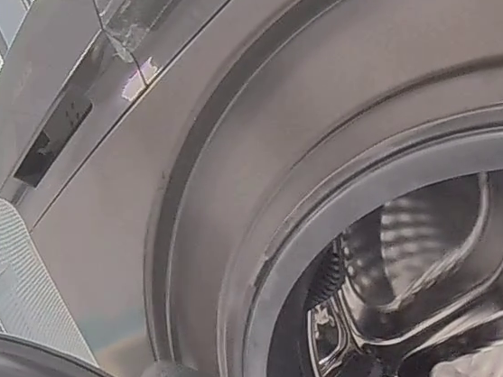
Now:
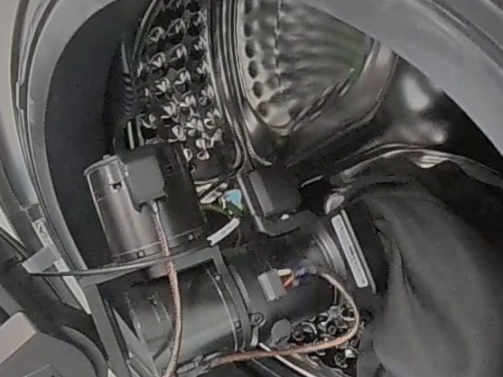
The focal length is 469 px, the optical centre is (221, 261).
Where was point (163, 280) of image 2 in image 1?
moved
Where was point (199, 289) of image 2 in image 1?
moved
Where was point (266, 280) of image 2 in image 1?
moved
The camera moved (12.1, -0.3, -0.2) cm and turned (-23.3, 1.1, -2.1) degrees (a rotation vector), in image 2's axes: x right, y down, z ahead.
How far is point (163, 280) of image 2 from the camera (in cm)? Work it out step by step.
In image 1: it moved, so can't triangulate
Estimated depth ≈ 21.7 cm
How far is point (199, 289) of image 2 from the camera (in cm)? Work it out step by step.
In image 1: it moved, so can't triangulate
Estimated depth ≈ 21.5 cm
